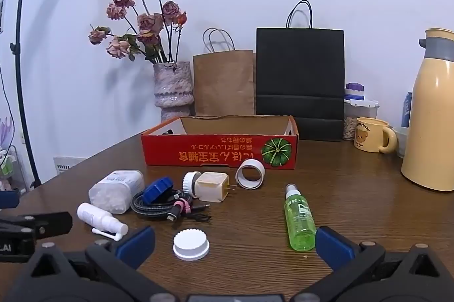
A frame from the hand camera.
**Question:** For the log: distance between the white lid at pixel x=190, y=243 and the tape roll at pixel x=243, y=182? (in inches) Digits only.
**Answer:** 7.0

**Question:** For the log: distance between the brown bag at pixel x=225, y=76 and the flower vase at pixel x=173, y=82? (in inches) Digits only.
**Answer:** 6.5

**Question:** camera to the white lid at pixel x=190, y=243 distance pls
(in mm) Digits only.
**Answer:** 258

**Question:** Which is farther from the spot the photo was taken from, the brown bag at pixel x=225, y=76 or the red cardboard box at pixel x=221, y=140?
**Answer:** brown bag

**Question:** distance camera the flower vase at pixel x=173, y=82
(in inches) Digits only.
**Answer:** 28.5

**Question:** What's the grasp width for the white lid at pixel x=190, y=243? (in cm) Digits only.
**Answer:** 3.9

